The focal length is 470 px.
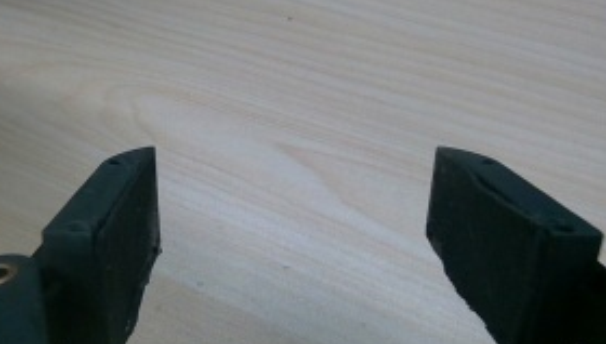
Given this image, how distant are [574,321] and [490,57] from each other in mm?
193

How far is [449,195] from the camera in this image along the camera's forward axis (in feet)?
0.318

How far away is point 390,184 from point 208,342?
0.299 feet

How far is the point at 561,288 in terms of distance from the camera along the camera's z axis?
0.074m

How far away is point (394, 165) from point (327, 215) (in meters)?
0.038

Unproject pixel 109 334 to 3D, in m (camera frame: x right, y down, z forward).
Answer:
(-0.029, 0.025, 0.069)

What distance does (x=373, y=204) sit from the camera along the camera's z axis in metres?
0.184

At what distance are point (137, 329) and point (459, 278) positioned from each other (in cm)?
10.1

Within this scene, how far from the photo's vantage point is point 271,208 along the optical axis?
178 mm

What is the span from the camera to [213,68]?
0.719 feet

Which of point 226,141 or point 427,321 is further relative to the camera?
point 226,141

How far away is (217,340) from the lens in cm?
14.8

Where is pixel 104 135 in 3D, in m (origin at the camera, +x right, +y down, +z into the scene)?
(-0.083, -0.015, 0.189)

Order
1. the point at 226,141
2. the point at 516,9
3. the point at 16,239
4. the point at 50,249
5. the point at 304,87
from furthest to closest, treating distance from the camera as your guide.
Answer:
the point at 516,9 → the point at 304,87 → the point at 226,141 → the point at 16,239 → the point at 50,249

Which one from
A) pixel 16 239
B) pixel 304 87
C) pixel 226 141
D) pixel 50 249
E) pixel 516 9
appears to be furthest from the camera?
pixel 516 9

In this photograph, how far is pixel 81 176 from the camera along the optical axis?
17.6 cm

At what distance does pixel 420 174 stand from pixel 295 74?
0.074 metres

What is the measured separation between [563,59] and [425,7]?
0.074 meters

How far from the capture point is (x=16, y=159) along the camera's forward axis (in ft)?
0.580

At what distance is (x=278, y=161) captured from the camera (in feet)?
0.628

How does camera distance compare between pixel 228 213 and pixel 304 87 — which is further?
pixel 304 87

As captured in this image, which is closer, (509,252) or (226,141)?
(509,252)

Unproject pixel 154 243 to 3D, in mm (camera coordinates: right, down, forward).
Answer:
(-31, 15, 96)
